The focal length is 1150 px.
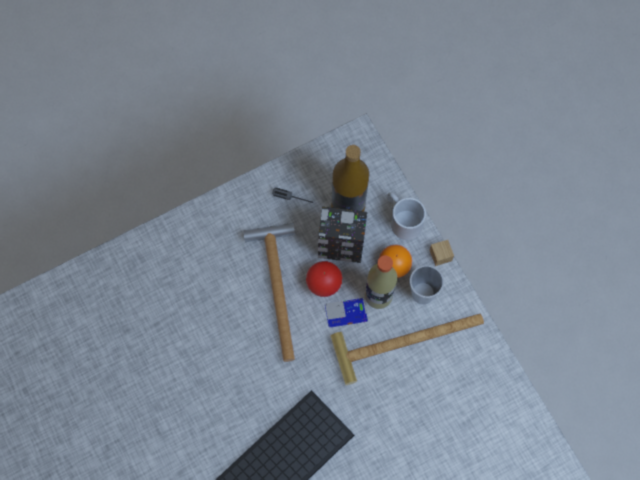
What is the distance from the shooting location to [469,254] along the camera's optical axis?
130.36 inches

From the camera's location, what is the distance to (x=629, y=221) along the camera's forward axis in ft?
10.986

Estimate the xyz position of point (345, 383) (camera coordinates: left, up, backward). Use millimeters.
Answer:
(-53, -299, -2401)

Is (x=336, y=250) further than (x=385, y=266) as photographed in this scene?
Yes

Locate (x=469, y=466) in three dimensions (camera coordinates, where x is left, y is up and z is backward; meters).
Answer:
(-0.307, -0.465, -2.365)

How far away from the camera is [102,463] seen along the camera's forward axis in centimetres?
236.1

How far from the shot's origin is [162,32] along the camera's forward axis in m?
3.538

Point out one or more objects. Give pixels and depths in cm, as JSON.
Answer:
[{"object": "bottle", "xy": [381, 283], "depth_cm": 232.3}, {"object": "hammer", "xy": [394, 343], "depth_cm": 242.2}]

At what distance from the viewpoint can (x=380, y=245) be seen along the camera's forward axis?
252.0 cm

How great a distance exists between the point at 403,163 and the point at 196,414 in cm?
127.0

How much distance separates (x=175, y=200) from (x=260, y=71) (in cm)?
48.4

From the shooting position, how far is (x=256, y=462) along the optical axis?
2347mm

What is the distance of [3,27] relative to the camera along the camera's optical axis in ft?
11.610

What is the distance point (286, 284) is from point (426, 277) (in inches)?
11.87

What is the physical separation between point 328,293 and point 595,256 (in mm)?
1173

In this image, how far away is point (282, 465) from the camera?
7.695 ft

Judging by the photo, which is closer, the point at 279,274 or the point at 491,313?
the point at 279,274
